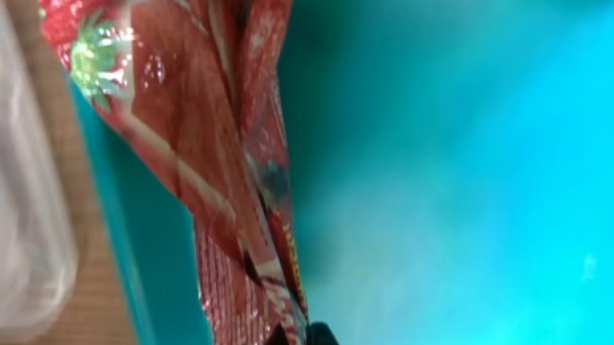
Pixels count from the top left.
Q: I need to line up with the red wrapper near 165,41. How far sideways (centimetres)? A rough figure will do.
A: left: 2 cm
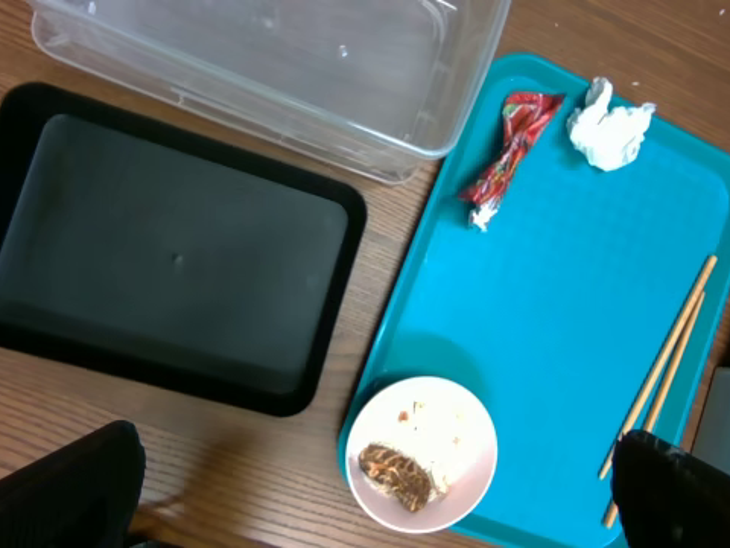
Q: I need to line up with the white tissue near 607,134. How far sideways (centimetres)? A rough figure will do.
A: right: 20 cm
